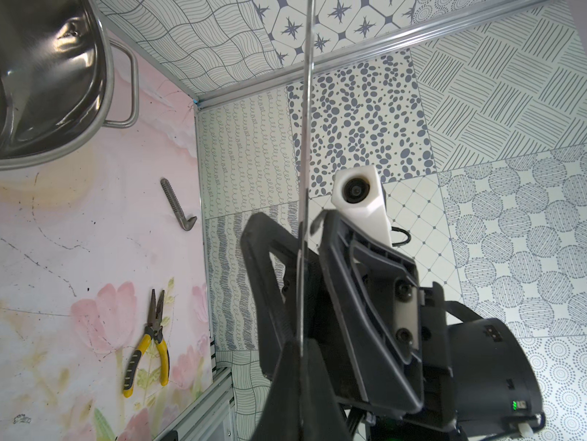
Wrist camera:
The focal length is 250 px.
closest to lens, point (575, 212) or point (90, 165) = Point (90, 165)
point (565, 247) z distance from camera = 49.7cm
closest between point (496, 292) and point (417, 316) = Point (417, 316)
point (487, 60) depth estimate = 57.2cm
